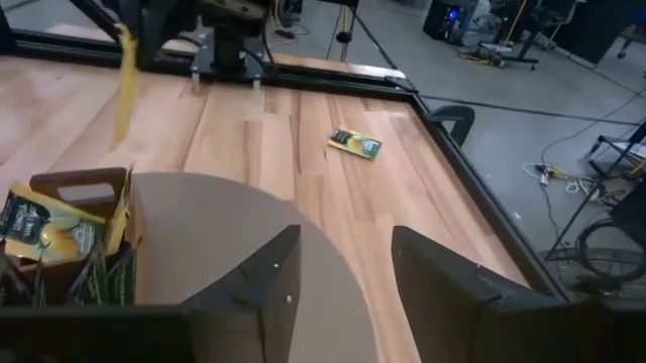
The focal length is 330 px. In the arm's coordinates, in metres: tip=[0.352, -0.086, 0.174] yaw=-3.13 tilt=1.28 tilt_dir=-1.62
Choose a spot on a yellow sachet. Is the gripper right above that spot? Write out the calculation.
Yellow sachet: pixel (128, 41)
Where the gripper would land: below the image
Error right in the image ≈ -0.140 m
Error up in the image ≈ 0.154 m
Image right, in the arm's axes = (cos(yaw), sin(yaw)) = (cos(-3.13), sin(-3.13)) = (-1.000, -0.012)
Image up, in the arm's axes = (-sin(yaw), cos(yaw)) = (0.012, -1.000)
Move = error right × image right + error up × image up = -0.140 × (-1.000, -0.012) + 0.154 × (0.012, -1.000) = (0.142, -0.152) m
Goal = tip + move = (0.352, -0.086) + (0.142, -0.152) = (0.494, -0.238) m
Distance to move = √(0.142² + (-0.152)²) = 0.208 m
Lined up (within 0.02 m)? 0.208 ≥ 0.02, so no
